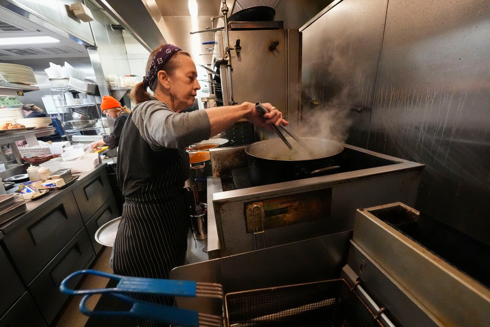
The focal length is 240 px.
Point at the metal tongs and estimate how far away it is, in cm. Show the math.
Location: (284, 129)
Endpoints: (255, 105), (314, 156)
Size in pixels = sqrt((314 - 255)^2 + (156 - 105)^2) = 78 px
True size ≈ 29.0 cm
Depth = focal length * true size / size in pixels = 240 * 29.0 / 78 = 89.2 cm
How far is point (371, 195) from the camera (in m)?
0.777
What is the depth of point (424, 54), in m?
0.978
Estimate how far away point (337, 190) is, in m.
0.734
